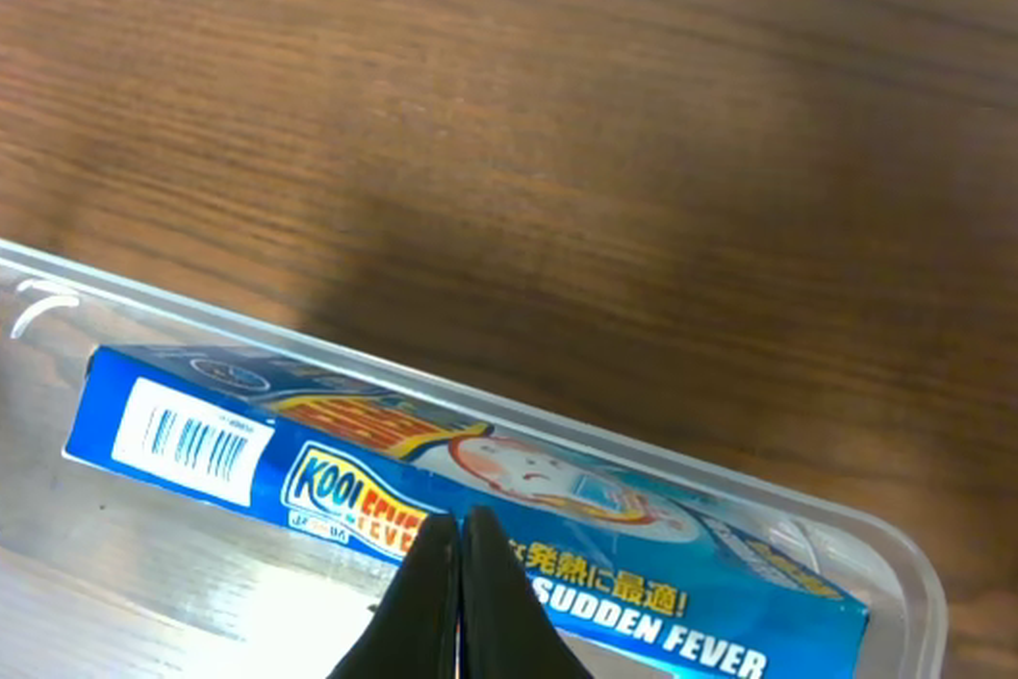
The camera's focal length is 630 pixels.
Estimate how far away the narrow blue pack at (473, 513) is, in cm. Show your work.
True size ~ 16.5 cm
Endpoints: (85, 388), (860, 639)
Size in pixels = sqrt((860 - 85)**2 + (639 - 388)**2) = 815 px
Depth = focal length * true size / size in pixels = 630 * 16.5 / 815 = 12.8 cm
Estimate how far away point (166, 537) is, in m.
0.24
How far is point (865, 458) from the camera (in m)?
0.22
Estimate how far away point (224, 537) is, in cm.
23.8
